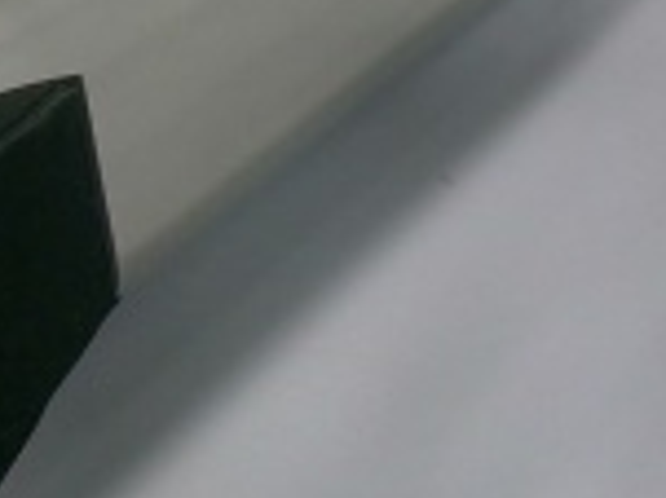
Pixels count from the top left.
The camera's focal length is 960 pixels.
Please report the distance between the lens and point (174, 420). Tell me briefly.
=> Point (174, 420) sits about 25.7 cm away.
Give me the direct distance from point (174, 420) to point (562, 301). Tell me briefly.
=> I'd say 10.9 cm.
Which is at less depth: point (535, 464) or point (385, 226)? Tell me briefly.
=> I'd say point (535, 464).
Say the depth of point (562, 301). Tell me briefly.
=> Approximately 27.1 cm.
